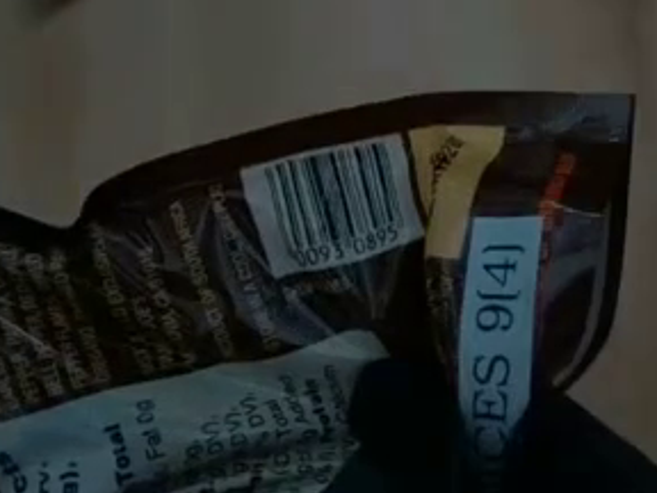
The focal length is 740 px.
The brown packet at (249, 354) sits 10.9 cm from the camera.
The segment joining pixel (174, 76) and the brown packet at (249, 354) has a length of 16.4 cm.
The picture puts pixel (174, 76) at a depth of 25.2 cm.
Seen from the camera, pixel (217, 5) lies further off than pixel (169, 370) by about 13.9 cm.
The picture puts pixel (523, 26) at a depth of 21.5 cm.
